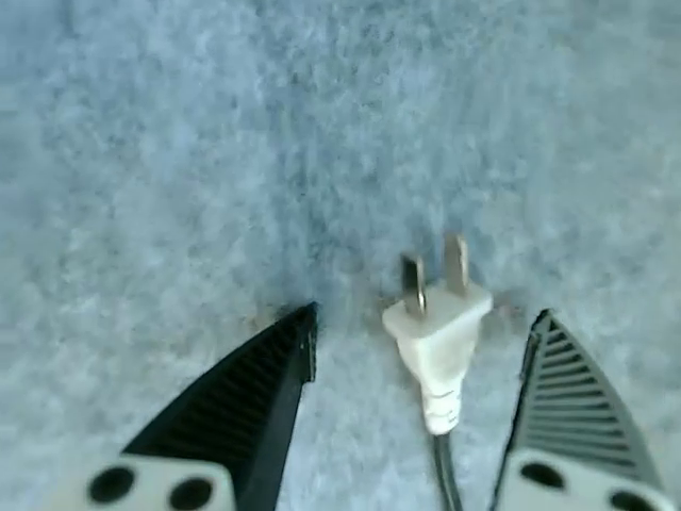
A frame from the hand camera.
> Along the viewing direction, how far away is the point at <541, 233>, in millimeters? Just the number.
118
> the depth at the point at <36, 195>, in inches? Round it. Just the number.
4
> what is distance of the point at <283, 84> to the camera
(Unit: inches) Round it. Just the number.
4
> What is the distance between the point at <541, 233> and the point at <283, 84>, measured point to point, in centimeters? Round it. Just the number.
7
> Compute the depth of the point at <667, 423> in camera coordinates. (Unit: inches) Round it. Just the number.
6
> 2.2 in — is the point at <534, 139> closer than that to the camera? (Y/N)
N
